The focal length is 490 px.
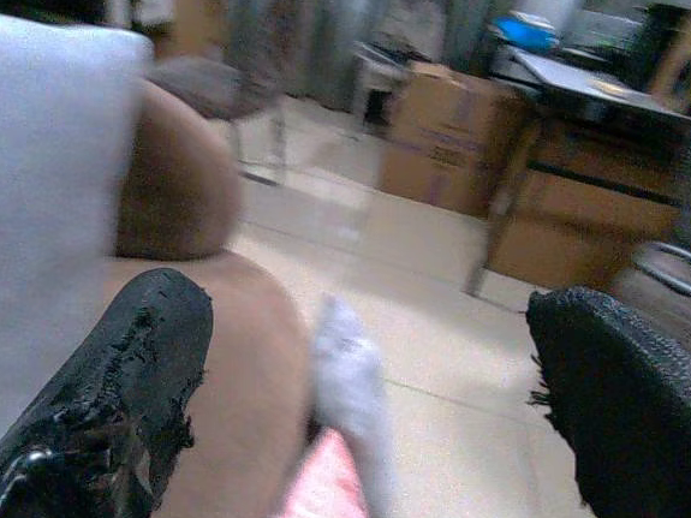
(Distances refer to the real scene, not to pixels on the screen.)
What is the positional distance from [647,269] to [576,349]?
1173 millimetres

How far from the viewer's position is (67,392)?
60mm

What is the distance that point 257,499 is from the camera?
0.55 meters

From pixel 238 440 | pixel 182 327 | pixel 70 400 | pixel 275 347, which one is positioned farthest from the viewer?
pixel 275 347

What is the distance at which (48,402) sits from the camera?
0.06 meters

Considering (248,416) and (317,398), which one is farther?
(317,398)

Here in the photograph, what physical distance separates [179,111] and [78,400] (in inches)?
31.81

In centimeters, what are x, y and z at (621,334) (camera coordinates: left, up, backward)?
(-4.2, -1.2, -7.6)

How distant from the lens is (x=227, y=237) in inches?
34.31

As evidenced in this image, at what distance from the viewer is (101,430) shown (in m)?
0.06

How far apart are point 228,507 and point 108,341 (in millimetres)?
525

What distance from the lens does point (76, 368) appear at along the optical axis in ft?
0.21

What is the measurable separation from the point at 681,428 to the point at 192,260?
0.84 meters

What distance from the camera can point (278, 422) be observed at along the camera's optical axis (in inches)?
24.41

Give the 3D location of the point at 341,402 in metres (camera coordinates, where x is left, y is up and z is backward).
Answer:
(0.006, -0.207, -0.711)

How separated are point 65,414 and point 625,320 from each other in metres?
0.08

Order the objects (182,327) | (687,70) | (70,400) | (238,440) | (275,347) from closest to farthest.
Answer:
(70,400)
(182,327)
(238,440)
(275,347)
(687,70)

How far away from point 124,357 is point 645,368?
0.07m

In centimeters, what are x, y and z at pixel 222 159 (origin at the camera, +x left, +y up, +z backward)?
(20.6, 16.6, -82.0)

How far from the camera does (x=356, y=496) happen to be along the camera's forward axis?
654mm

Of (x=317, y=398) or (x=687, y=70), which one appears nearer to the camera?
(x=317, y=398)

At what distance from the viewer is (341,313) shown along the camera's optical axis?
2.722 feet

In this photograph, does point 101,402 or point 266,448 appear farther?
point 266,448
